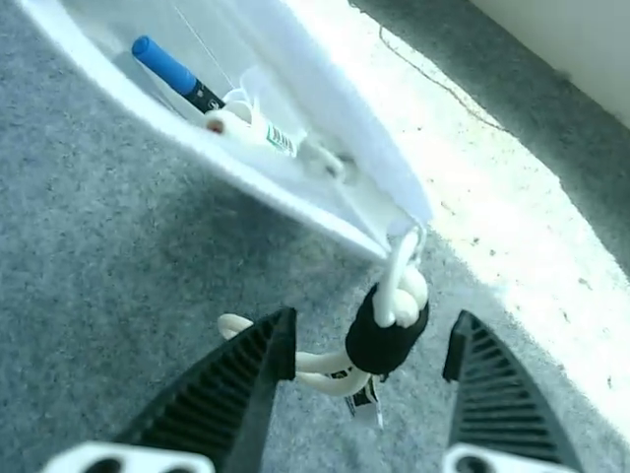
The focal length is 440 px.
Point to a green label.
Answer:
(280,140)

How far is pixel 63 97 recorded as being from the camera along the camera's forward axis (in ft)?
1.010

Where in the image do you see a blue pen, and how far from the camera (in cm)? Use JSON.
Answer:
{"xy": [169, 69], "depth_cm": 17.5}

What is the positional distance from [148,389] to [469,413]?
0.179m

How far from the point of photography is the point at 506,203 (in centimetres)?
32.5

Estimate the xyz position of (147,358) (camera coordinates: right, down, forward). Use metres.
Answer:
(-0.090, 0.061, 0.225)

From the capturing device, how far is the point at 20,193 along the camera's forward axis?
0.865ft

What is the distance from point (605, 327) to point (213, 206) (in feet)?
0.854

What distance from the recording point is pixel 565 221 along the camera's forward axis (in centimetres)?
32.6

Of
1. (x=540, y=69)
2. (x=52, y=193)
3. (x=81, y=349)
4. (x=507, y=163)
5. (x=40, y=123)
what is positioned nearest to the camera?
(x=81, y=349)

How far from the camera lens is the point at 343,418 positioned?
0.740 feet

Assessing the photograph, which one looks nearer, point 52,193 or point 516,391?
point 516,391

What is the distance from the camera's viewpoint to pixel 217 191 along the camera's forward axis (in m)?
0.287

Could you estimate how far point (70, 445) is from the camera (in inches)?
7.85

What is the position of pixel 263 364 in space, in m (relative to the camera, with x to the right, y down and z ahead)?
(-0.015, 0.030, 0.103)

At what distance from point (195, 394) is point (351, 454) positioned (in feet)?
0.502

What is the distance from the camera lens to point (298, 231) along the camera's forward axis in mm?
281

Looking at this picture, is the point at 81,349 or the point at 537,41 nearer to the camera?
the point at 81,349

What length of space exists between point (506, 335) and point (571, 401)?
0.048 meters
